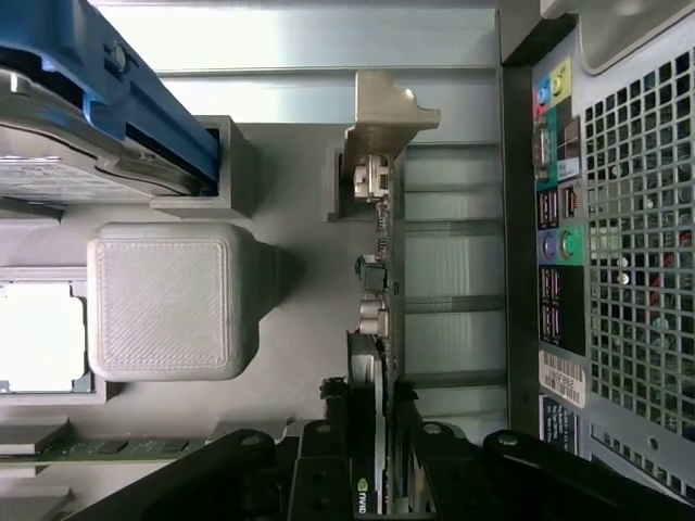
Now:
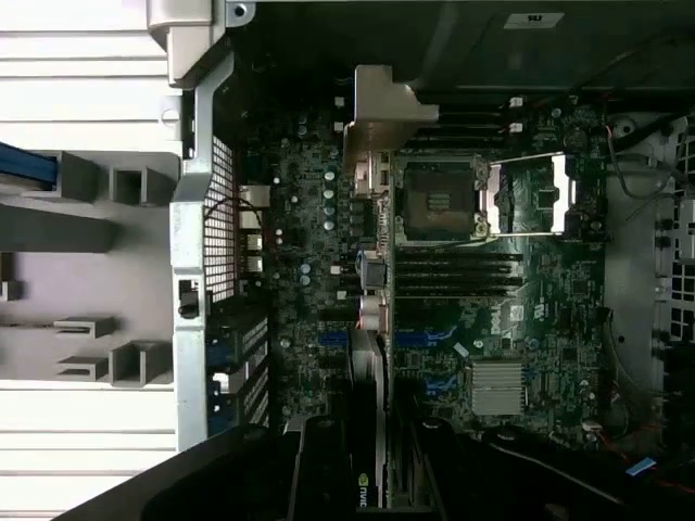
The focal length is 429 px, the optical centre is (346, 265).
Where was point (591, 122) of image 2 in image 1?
out of view
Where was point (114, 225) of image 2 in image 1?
[293, 255]
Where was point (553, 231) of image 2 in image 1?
out of view
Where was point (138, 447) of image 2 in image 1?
out of view
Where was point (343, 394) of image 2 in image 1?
on the gripper
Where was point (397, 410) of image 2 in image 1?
on the gripper
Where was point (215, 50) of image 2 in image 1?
out of view
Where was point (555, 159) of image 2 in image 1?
out of view
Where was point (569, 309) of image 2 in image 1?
out of view
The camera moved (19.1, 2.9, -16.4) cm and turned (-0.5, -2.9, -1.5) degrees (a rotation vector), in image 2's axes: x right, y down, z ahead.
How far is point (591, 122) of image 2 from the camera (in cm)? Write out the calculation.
Same point in image 1: out of view, so can't triangulate
Estimated depth ≈ 35.6 cm
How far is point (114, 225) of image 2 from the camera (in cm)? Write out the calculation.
Same point in image 1: (293, 255)
Lens distortion: small
With the camera's turn undone = (293, 255) rotated by (0.5, 2.9, 1.5) degrees = (315, 250)
Disparity in x = 315 - 114 = 201 px
Pixels from centre = 315 - 346 = -31 px
Depth = (focal length * move right - pixels from centre * move ahead) / disparity = (429 * 19.1 - (-31) * (-16.4)) / 201 = (8193.9 - 508.4) / 201 = 7685.5 / 201 = 38.2 cm
